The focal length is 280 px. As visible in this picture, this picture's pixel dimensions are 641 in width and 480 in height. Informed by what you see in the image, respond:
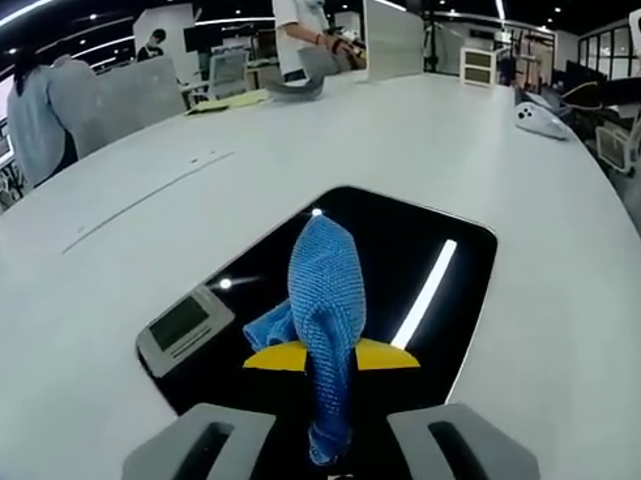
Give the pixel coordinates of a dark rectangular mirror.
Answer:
(437, 243)

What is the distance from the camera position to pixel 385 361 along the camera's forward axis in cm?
8.6

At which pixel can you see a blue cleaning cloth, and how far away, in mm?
[328, 305], 107 mm

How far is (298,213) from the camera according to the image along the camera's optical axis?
23.3cm

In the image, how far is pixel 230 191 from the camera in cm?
28.9

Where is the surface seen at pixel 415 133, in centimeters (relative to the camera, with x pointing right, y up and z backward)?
(15.5, 17.0, -40.3)

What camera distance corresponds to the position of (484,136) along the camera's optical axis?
0.39 metres

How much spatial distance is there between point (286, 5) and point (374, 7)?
638 millimetres

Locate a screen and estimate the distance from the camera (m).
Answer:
(184, 326), 0.147 m

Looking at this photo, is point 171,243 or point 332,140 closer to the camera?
point 171,243

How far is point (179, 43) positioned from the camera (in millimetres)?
4262

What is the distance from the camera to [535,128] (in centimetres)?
42.2

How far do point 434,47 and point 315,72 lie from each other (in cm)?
103.6

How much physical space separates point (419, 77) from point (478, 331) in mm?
1388

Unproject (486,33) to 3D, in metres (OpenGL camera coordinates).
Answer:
(3.878, 4.698, -4.143)

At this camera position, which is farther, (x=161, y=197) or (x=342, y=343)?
(x=161, y=197)

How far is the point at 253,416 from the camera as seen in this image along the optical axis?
0.06 meters

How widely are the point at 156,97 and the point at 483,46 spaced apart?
6.90 m

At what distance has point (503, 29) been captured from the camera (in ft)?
12.41

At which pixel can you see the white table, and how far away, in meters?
[281, 157], 0.357 meters

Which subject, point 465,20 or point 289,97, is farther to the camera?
point 465,20
